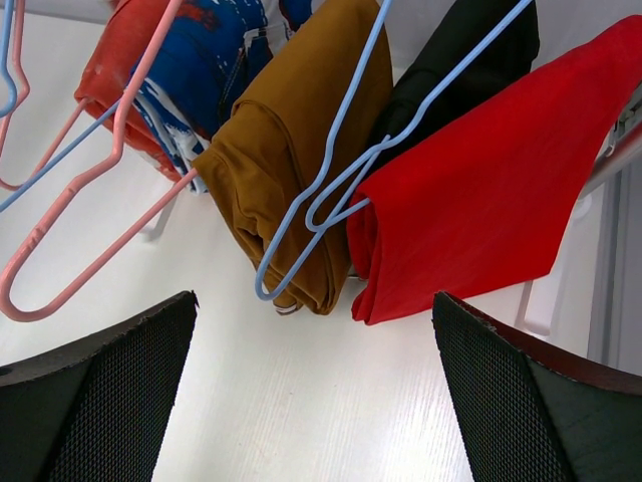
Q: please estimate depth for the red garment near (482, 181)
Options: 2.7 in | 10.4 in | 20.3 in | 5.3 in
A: 10.4 in
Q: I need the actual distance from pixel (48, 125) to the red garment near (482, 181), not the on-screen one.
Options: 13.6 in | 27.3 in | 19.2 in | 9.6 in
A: 27.3 in
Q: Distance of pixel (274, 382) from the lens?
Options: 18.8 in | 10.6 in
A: 18.8 in
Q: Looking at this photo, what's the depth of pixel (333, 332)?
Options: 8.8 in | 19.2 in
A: 19.2 in
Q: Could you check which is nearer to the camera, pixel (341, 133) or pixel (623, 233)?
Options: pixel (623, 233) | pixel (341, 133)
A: pixel (341, 133)
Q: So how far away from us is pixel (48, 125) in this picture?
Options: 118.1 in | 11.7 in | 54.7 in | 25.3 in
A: 25.3 in
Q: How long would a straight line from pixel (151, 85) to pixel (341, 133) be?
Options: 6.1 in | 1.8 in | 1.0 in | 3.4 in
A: 6.1 in
